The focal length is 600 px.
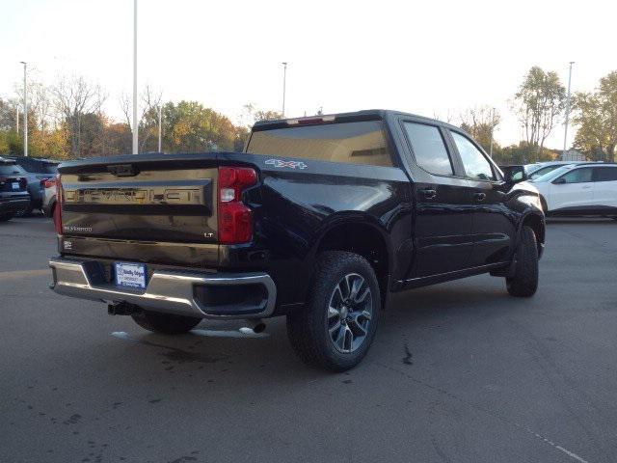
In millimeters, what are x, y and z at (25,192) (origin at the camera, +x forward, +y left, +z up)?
(14383, 6812, 940)

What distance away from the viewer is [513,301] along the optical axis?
21.9 feet

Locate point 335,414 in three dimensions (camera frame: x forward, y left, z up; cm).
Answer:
(351, -16, -107)

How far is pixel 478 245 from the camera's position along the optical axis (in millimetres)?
5789

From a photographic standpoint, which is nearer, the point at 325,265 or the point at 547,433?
the point at 547,433

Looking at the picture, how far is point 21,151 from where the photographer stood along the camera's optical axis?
4031cm

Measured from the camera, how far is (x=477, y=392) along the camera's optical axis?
386cm

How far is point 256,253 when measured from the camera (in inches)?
140

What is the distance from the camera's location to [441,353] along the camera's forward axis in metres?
4.70

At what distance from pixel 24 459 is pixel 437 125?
423 cm

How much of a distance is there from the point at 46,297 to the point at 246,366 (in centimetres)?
330

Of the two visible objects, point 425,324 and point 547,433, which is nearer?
point 547,433

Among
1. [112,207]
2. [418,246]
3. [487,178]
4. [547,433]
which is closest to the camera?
[547,433]

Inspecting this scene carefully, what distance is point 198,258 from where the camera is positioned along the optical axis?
360 cm

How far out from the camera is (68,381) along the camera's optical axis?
4016 mm

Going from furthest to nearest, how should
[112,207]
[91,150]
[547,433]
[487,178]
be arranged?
1. [91,150]
2. [487,178]
3. [112,207]
4. [547,433]

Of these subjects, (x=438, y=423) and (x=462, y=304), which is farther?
(x=462, y=304)

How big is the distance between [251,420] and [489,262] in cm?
350

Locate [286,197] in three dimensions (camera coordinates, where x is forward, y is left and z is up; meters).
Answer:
(3.72, 0.13, 0.21)

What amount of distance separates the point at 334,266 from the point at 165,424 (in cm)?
147

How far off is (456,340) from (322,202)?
1.97 metres

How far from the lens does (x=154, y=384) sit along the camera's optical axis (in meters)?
3.99

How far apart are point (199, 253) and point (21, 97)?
44259 mm
